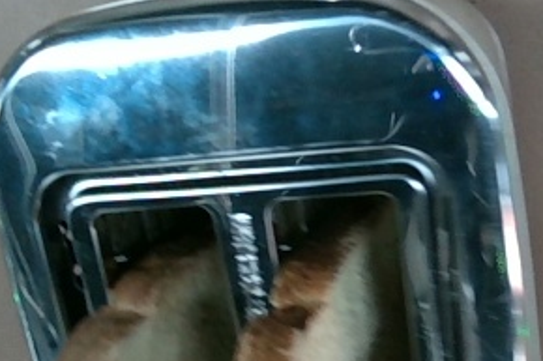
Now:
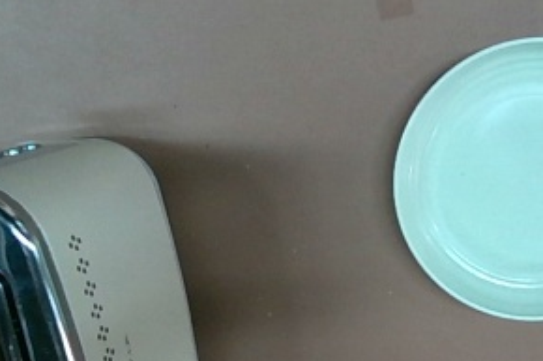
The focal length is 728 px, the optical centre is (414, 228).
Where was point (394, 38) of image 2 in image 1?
out of view
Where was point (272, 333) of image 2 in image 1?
out of view
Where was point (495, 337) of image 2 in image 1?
out of view
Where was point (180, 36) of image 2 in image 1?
out of view
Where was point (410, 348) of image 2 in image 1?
out of view
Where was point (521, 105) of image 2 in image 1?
out of view
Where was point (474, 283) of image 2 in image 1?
out of view
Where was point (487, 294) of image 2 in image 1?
out of view
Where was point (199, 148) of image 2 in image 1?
out of view
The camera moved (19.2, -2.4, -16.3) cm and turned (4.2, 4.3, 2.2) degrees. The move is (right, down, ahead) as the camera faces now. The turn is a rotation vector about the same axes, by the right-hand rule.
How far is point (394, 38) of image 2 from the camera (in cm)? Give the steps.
Same point in image 1: out of view, so can't triangulate
Depth ≈ 50.0 cm
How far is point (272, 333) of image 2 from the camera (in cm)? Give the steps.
Same point in image 1: out of view, so can't triangulate
Depth ≈ 55.5 cm
